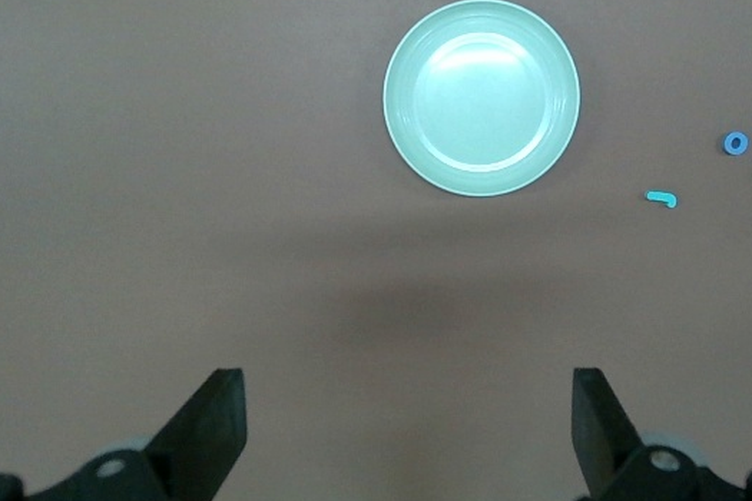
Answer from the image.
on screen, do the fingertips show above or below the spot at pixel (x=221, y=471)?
above

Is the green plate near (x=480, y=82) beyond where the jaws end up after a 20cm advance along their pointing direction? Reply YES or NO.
YES

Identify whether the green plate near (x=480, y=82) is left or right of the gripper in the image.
right

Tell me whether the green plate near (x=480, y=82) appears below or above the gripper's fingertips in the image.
above

